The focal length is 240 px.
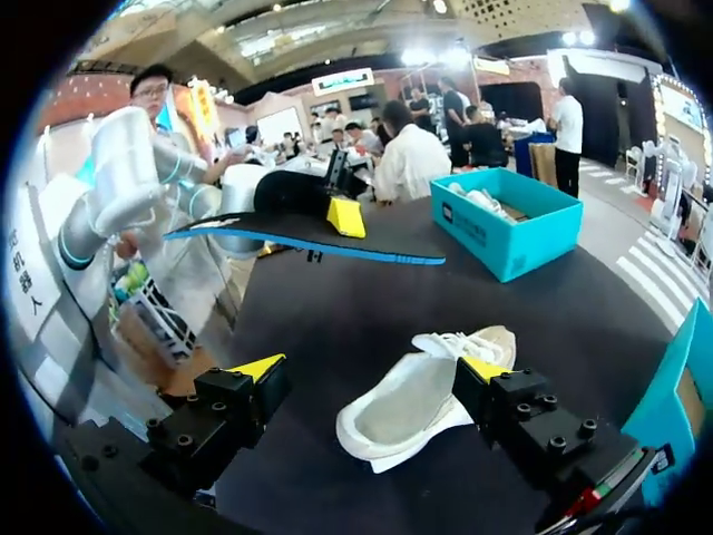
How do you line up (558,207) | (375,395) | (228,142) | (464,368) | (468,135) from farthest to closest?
(228,142) > (468,135) > (558,207) > (375,395) > (464,368)

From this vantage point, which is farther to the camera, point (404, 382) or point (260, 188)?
point (404, 382)

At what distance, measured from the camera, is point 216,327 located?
856 millimetres

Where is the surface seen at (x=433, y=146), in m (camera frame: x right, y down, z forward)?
(0.326, -0.672, 1.077)

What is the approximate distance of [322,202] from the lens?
0.787 feet

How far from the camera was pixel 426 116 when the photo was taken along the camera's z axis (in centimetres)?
354.8

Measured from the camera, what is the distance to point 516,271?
0.446 m

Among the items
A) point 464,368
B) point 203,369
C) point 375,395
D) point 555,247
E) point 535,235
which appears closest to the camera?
point 464,368

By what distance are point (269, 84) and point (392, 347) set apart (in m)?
6.709

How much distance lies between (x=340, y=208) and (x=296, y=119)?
5708 millimetres

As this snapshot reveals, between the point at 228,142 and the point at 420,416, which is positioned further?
the point at 228,142

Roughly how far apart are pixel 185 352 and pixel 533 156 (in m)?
4.158

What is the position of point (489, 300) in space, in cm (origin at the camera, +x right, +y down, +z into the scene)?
(23.9, 5.3, 43.4)

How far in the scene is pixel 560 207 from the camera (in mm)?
477

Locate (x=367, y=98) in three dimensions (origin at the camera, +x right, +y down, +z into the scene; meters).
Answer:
(-0.122, -4.241, 4.524)

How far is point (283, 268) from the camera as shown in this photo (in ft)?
2.363

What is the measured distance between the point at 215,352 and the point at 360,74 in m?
6.265

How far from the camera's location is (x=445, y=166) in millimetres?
1109

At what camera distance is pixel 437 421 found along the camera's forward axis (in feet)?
0.675

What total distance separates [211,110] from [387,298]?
203.15 inches

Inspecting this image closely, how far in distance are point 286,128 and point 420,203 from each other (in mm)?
5122

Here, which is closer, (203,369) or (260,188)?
(260,188)

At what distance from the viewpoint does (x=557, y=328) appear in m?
0.330
